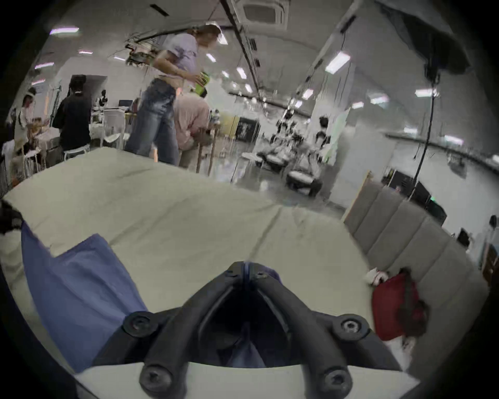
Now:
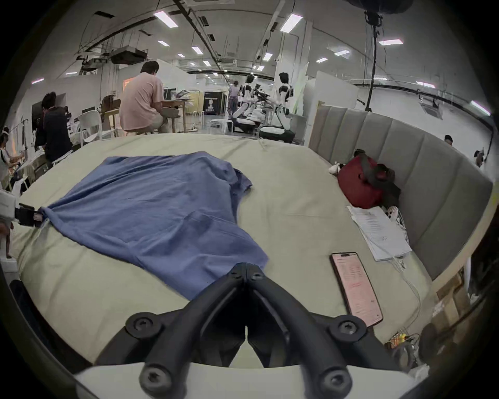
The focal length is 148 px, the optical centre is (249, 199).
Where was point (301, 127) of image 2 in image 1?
[330, 177]
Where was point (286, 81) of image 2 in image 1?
[325, 126]
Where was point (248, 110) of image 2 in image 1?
[280, 147]
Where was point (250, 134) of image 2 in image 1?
[277, 175]
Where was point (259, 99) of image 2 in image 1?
[293, 138]
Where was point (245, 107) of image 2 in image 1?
[277, 144]
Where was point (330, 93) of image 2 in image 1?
[367, 147]
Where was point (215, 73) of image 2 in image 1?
[254, 100]
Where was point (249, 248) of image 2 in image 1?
out of view
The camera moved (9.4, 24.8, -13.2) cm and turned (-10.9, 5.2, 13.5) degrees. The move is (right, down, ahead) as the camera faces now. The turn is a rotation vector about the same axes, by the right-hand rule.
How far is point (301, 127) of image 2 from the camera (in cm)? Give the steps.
Match in image 1: (330, 177)
Lens distortion: too large to triangulate
Estimated depth ≈ 293.7 cm
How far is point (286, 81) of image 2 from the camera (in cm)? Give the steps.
Match in image 1: (325, 126)
Lens distortion: too large to triangulate
Estimated depth ≈ 220.6 cm
